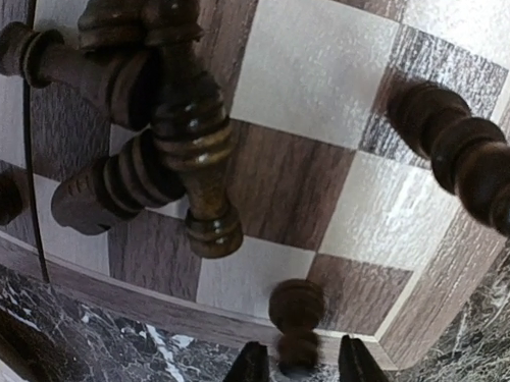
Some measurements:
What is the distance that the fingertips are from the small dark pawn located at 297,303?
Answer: It's 0.7 in.
